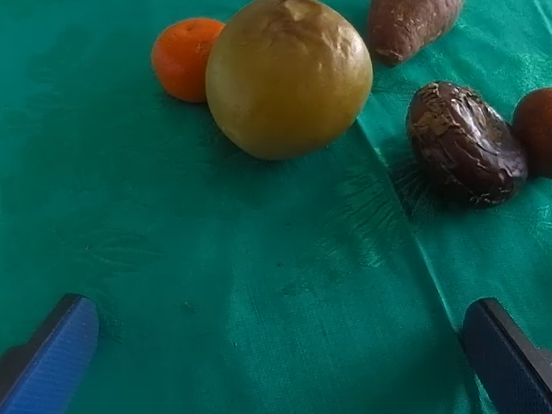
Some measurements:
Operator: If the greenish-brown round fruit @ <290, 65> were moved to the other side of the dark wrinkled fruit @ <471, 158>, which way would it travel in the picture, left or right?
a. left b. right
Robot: b
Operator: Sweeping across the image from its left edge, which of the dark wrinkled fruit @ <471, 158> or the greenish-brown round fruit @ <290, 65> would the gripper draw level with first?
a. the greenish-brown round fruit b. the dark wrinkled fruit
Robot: a
